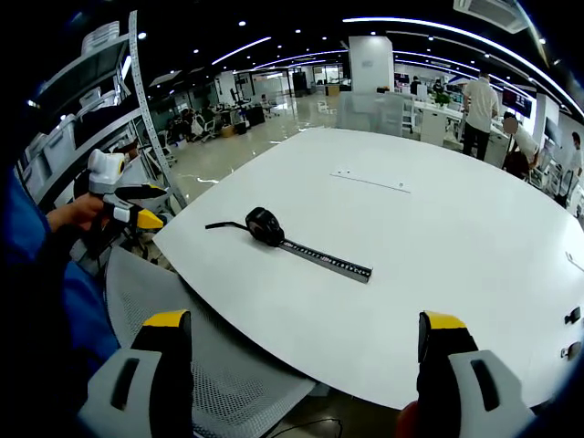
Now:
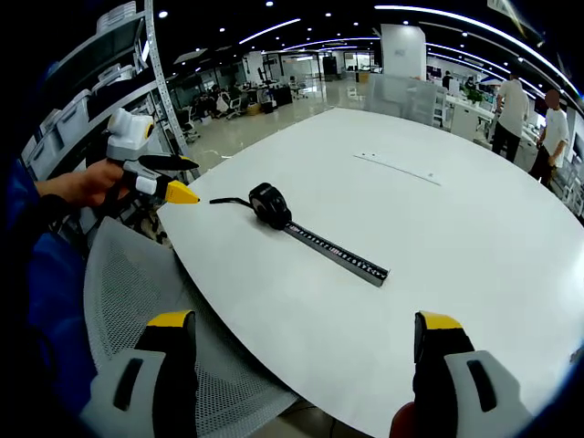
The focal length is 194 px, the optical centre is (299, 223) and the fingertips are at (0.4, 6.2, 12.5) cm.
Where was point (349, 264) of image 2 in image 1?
[339, 268]
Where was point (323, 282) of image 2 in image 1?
[319, 285]
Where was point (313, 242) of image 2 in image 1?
[306, 254]
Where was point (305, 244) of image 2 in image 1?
[299, 256]
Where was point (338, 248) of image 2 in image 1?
[327, 256]
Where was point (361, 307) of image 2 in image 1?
[354, 302]
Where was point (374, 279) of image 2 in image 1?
[361, 277]
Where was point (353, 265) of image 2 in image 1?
[342, 269]
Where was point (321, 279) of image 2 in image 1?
[317, 283]
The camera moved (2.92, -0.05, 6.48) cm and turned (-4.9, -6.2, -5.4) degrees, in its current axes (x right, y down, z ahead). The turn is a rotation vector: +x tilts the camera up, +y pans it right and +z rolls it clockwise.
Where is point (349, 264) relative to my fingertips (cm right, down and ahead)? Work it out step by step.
Match in image 1: (339, 268)
Lens distortion: small
Without the rotation = (339, 268) rotated by (4.9, 6.2, 5.4) degrees = (357, 256)
Shift in x = 357 − 349 = 8 px, too small to triangulate
Depth by eye ≈ 31.3 cm
Right of the camera ≈ 8.4 cm
Down from the camera ≈ 6.8 cm
From the fingertips = (right, down, depth) − fingertips = (8.4, 6.8, 31.3) − (0.4, 6.2, 12.5) = (8.0, 0.6, 18.8) cm
Is that point where the fingertips would close? no
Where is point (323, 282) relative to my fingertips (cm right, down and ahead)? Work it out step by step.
Match in image 1: (319, 285)
Lens distortion: too large to triangulate
Depth by eye ≈ 31.0 cm
Right of the camera ≈ 3.9 cm
Down from the camera ≈ 9.8 cm
From the fingertips = (right, down, depth) − fingertips = (3.9, 9.8, 31.0) − (0.4, 6.2, 12.5) = (3.5, 3.6, 18.5) cm
Is that point where the fingertips would close? no
